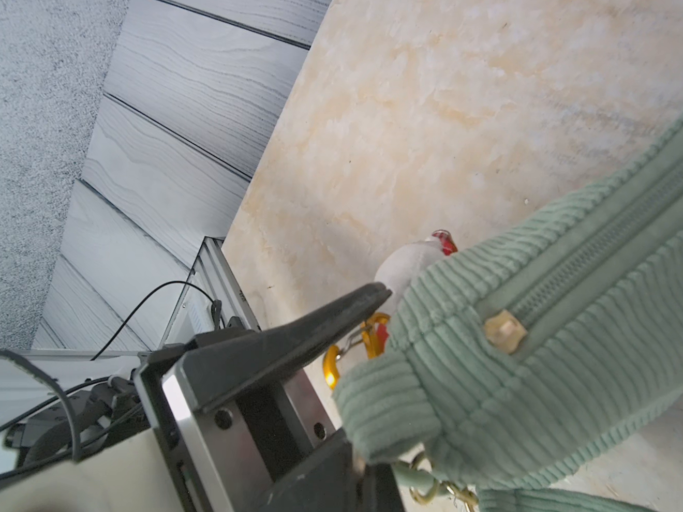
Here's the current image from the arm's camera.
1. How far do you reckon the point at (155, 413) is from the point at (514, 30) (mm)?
359 mm
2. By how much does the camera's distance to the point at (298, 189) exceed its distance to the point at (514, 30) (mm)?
197 mm
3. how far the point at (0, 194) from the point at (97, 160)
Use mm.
135 mm
